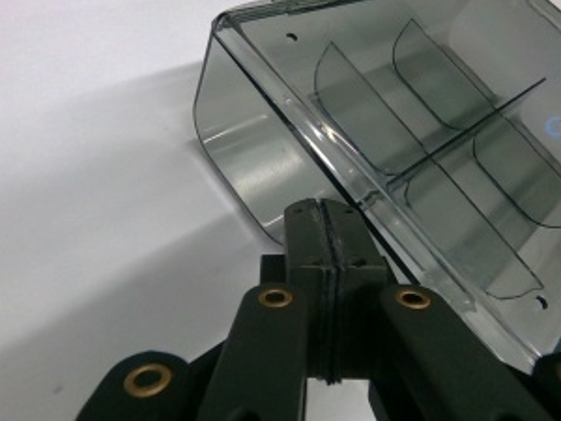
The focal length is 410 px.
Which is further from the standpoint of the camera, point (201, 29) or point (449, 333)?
point (201, 29)

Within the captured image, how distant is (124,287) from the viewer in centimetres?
11.8

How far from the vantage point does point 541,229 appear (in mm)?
193

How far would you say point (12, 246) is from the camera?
11.2cm

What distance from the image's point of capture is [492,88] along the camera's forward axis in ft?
0.779

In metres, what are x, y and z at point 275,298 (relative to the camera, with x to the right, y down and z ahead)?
(-0.001, 0.016, 0.073)

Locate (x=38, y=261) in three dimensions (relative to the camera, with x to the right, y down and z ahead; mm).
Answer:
(-67, 14, 113)

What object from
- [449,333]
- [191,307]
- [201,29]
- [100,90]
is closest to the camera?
[449,333]

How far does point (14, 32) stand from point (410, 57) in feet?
0.607

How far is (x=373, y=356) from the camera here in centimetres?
7.6

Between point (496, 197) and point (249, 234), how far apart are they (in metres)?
0.128

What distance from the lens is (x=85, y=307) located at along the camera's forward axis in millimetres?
111

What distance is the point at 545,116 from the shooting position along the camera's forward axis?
0.232 m

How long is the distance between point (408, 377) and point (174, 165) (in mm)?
107

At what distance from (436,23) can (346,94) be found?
8.5cm

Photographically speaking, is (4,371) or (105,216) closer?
(4,371)

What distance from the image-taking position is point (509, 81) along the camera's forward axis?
237 mm

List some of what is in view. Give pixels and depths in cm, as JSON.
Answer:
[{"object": "box", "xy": [447, 115], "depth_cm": 21.0}]
